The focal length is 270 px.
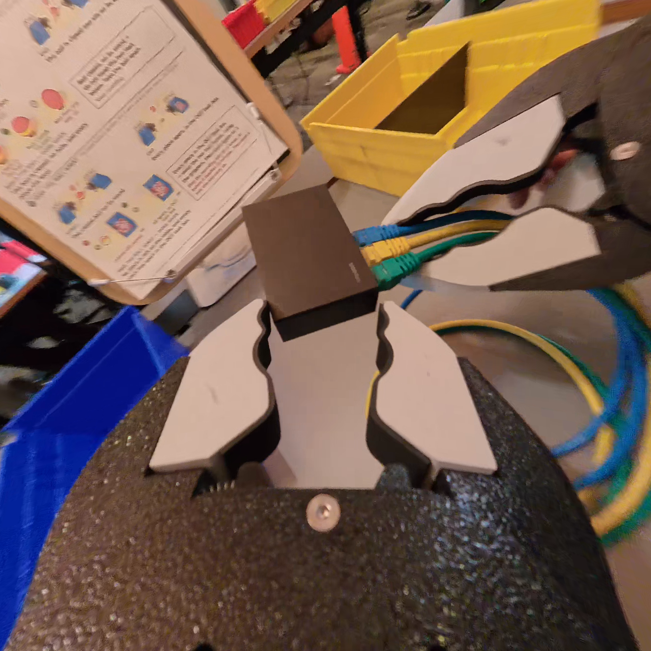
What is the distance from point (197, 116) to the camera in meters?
0.344

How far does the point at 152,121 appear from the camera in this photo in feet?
1.082

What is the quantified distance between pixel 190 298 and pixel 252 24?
1.624m

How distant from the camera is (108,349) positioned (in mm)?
376

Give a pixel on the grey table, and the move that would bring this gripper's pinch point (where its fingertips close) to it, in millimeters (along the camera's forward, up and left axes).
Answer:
(511,370), offset (84, -48, -155)

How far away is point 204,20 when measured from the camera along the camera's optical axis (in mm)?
330

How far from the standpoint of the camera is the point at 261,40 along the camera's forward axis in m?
1.293

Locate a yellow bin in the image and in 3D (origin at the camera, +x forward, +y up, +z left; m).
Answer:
(370, 151), at (0.355, 0.226, -0.058)

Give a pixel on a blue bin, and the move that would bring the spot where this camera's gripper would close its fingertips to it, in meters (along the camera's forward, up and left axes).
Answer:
(88, 405), offset (0.245, -0.124, 0.337)

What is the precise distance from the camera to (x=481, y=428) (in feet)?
0.223

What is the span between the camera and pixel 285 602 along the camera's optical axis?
0.129ft

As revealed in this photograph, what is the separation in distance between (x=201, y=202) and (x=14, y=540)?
0.400 meters

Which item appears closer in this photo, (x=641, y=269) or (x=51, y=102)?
(x=641, y=269)

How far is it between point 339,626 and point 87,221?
438mm

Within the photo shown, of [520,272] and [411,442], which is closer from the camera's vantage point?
[411,442]

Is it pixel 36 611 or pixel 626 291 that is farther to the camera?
pixel 626 291

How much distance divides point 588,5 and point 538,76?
0.304 meters

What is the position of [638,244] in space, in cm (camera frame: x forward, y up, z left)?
(10.5, 3.1, -12.1)

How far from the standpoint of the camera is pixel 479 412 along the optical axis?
7.2cm

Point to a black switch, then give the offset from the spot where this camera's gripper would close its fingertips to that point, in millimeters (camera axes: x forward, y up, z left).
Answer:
[306,253], offset (-3, 26, 9)

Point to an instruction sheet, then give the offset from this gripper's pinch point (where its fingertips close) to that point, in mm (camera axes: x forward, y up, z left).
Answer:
(123,141), offset (181, 208, 239)

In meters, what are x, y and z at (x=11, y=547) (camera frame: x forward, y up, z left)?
(0.251, -0.204, 0.289)
